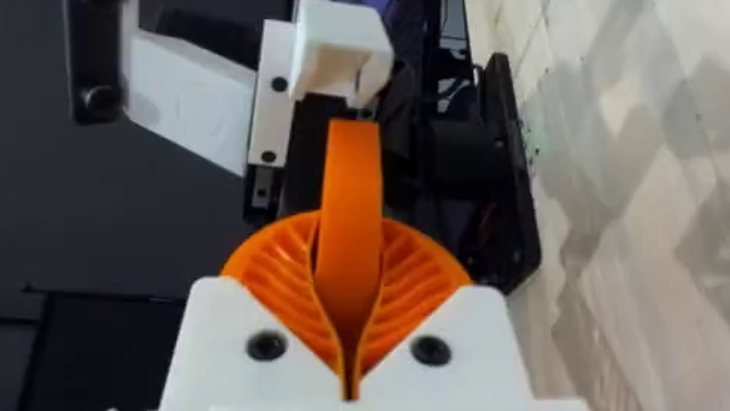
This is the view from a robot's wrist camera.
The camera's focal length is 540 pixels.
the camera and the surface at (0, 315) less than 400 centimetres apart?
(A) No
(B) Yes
B

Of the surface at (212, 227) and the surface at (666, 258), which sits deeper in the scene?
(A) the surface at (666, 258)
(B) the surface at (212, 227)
B

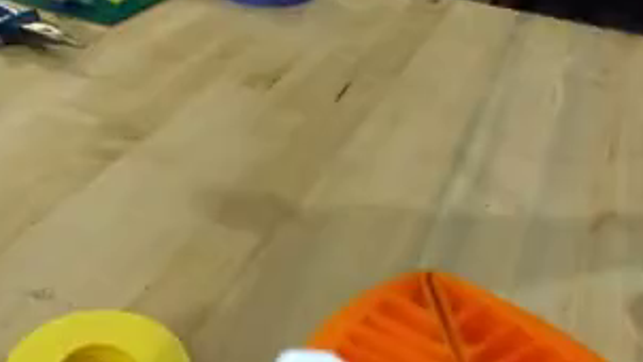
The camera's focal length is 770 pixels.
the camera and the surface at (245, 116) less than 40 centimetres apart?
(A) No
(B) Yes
A

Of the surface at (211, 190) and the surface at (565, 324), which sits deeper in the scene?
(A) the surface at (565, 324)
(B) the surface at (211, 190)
B

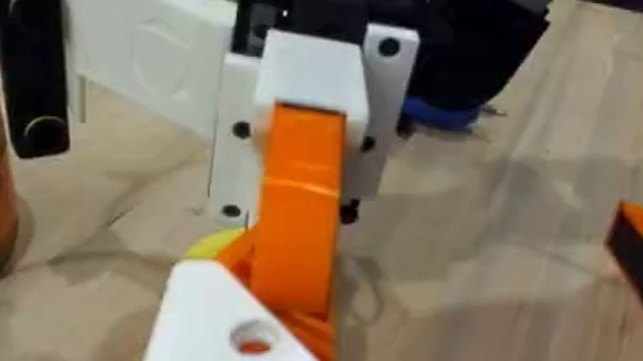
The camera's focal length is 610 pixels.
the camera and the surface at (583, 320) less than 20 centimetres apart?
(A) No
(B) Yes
A

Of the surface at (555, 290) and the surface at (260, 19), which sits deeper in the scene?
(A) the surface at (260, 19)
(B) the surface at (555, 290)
B

